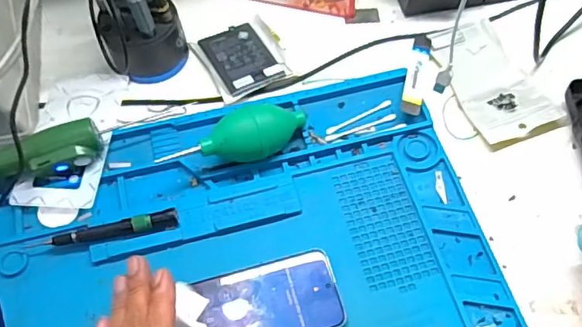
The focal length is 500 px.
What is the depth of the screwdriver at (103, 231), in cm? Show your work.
Edge pixels: (44, 243), (177, 215)
Actual span parallel to the image plane ~ 12.0 cm
Apparent span = sqrt((177 - 44)**2 + (243 - 215)**2) = 136 px
Depth = focal length * actual span / apparent span = 500 * 12.0 / 136 = 44.1 cm
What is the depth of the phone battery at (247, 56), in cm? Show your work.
Edge pixels: (229, 28), (260, 89)
Actual span parallel to the image plane ~ 7.5 cm
Apparent span = sqrt((260 - 229)**2 + (89 - 28)**2) = 68 px
Depth = focal length * actual span / apparent span = 500 * 7.5 / 68 = 55.1 cm
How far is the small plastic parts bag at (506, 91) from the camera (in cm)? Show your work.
Edge pixels: (447, 29), (532, 136)
Actual span parallel to the image plane ~ 14.7 cm
Apparent span = sqrt((532 - 447)**2 + (136 - 29)**2) = 137 px
Depth = focal length * actual span / apparent span = 500 * 14.7 / 137 = 53.6 cm
